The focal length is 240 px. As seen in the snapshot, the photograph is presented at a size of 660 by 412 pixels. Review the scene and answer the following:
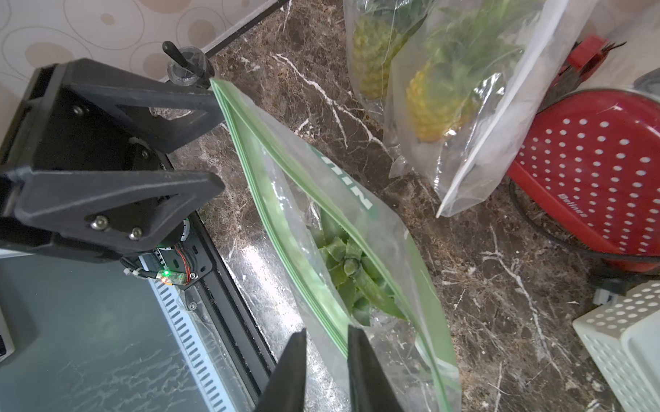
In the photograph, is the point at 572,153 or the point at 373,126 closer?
the point at 572,153

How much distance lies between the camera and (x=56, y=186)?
10.8 centimetres

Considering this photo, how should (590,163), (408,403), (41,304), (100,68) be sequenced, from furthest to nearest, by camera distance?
(41,304), (590,163), (408,403), (100,68)

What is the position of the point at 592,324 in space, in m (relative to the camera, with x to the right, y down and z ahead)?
(0.365, 0.154, 0.344)

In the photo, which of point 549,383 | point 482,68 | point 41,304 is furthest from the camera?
point 41,304

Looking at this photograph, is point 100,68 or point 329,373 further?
point 329,373

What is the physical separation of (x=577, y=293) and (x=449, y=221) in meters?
0.210

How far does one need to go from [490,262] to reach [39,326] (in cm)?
79.7

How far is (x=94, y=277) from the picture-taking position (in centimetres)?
44.2

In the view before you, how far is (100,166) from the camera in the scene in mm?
145

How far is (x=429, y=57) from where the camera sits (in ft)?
0.908

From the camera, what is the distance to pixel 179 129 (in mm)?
171

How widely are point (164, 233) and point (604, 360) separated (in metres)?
0.550

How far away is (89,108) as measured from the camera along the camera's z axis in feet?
0.463

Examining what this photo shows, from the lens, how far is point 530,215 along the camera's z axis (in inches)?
15.84

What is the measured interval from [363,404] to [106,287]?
56.7 cm

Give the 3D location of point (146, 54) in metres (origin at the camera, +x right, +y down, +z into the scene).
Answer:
(-0.367, -0.282, 0.481)

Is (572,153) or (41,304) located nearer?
(572,153)

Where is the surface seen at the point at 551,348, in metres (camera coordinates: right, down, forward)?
(0.335, 0.201, 0.373)

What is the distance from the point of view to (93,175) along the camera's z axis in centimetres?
11.3

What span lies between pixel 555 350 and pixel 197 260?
58.5 cm

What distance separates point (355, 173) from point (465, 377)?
1.130ft

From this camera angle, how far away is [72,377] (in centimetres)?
42.1
